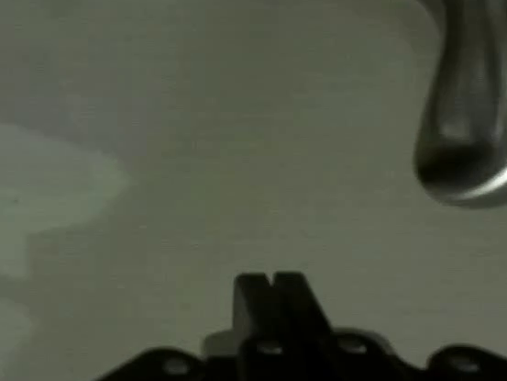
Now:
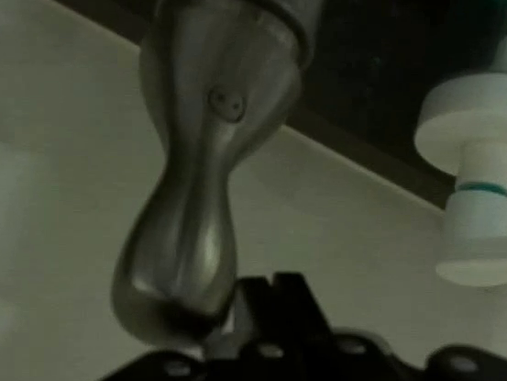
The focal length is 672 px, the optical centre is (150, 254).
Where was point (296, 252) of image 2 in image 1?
hidden
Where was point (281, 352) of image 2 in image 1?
on the gripper
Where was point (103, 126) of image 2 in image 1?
[270, 17]
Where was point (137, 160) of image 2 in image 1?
[304, 56]
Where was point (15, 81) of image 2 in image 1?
out of view
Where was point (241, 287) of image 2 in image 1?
on the gripper
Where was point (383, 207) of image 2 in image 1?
out of view
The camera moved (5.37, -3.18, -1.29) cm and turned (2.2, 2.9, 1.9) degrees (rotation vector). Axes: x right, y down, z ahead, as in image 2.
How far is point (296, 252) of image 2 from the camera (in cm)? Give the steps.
Same point in image 1: hidden, so can't triangulate
Depth ~ 32.8 cm
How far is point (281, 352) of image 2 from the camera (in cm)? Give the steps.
Same point in image 1: it moves with the camera, so can't triangulate
Depth ~ 12.7 cm
